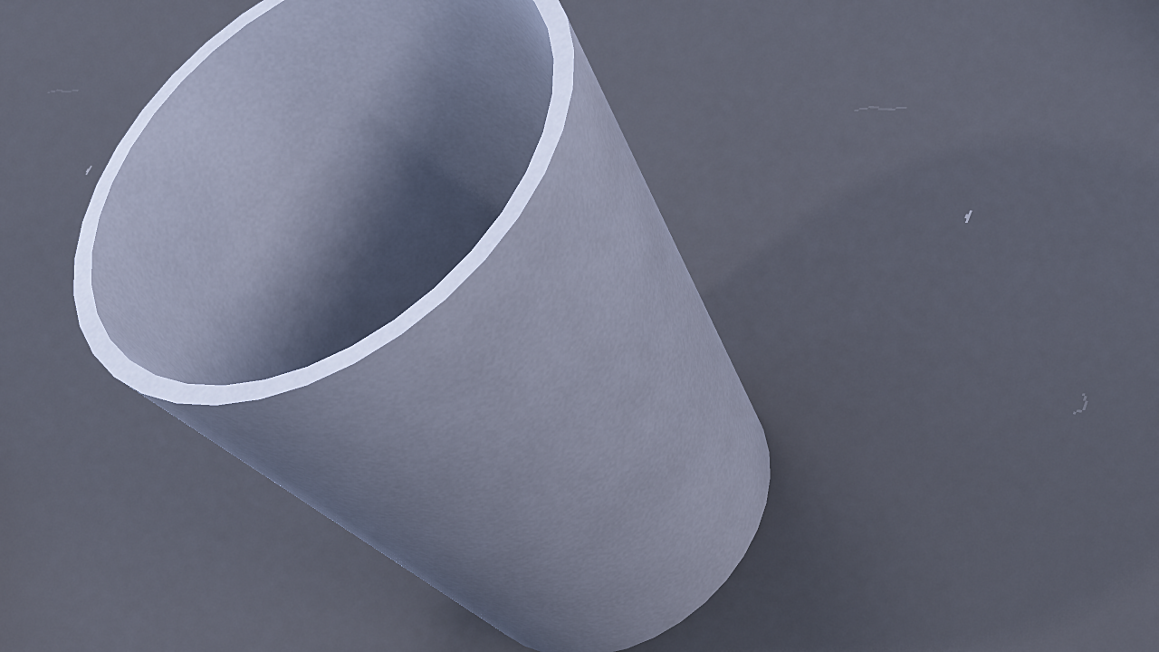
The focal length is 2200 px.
Roughly how far is the point at <225, 407> from the cup at <496, 389> in the actual scene, in centimetres? Answer in JSON. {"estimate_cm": 3.5}
The point at <90, 168> and the cup at <496, 389>: which is further from the camera? Answer in JSON. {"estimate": "point at <90, 168>"}
What depth would a depth sensor at the camera report for the point at <419, 583>, in centimetres? Answer in JSON. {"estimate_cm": 37.3}
Distance from the point at <1032, 439> to the point at <419, 583>, in centimetres? Answer in JSON. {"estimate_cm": 10.7}
I'm wondering how far the point at <90, 168> is from the point at <358, 0>. (Unit: centimetres) Answer in JSON. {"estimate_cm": 18.4}
is the point at <225, 407> closer than 20 centimetres to the camera
Answer in JSON. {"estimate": false}
